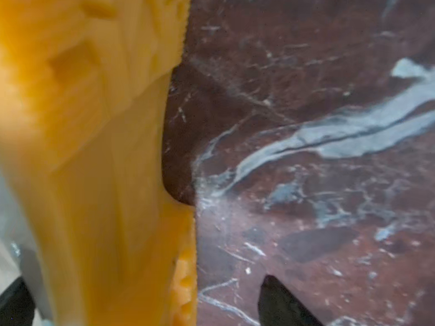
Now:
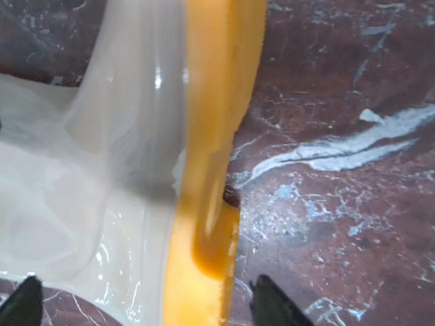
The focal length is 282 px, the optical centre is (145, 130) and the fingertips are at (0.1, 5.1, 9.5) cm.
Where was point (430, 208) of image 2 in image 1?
out of view
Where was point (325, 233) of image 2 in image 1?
[343, 240]
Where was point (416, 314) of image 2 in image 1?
out of view
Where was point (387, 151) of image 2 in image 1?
[434, 119]
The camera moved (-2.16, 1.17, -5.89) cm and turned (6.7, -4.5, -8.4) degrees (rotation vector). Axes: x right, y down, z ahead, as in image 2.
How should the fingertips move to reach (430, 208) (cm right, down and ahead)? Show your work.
In image 1: out of view, so can't triangulate
Depth ~ 14.2 cm
Right of the camera ~ 14.4 cm
Down from the camera ~ 3.7 cm
Offset = (right, down, depth) - fingertips = (14.4, 3.7, 14.2) - (0.1, 5.1, 9.5) = (14.3, -1.4, 4.7) cm
Between the fingers? no
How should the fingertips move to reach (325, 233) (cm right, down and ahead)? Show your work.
In image 1: (343, 240)
Lens distortion: small
With the camera's turn undone = (343, 240) rotated by (-6.7, 4.5, 8.4) degrees = (369, 322)
Parallax in y = 322 - 233 = 89 px
Pixels from centre = 322 - 130 = 192 px
Depth = (focal length * move down - pixels from centre * move ahead) / parallax = (282 * 1.17 - 192 * (-5.89)) / 89 = (329.94 - (-1130.88)) / 89 = 1460.82 / 89 = 16.4 cm
Right of the camera ~ 10.6 cm
Down from the camera ~ 5.6 cm
Offset = (right, down, depth) - fingertips = (10.6, 5.6, 16.4) - (0.1, 5.1, 9.5) = (10.5, 0.5, 6.9) cm
Between the fingers? no
